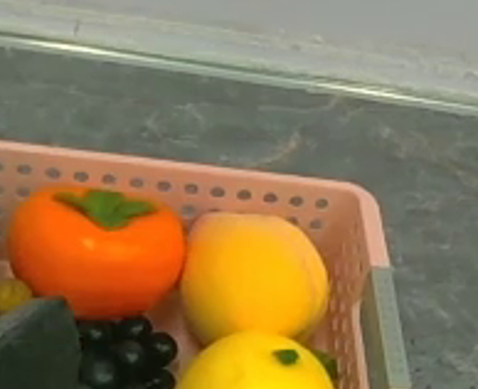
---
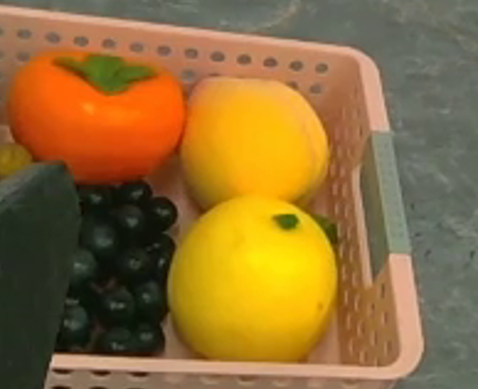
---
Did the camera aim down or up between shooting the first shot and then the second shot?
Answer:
down
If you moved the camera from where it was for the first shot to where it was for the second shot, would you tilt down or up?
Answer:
down
